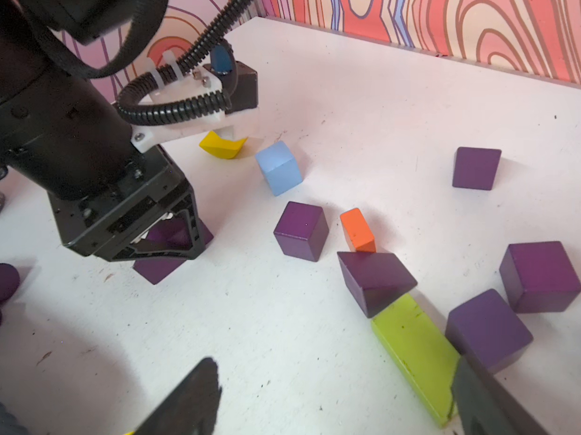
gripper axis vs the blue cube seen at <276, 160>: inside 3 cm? No
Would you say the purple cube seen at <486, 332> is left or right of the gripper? Right
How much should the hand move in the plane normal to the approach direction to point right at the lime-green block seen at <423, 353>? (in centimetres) 4.9 cm right, 6.6 cm down
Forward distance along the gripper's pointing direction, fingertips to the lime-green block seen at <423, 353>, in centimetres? Approx. 6.0 cm
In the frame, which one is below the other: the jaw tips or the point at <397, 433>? The point at <397, 433>
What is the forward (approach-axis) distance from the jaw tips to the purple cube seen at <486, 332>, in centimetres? Approx. 5.7 cm
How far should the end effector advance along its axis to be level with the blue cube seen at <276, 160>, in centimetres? Approx. 20.6 cm
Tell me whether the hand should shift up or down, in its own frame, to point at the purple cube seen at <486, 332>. Down
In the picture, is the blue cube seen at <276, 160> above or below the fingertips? Above
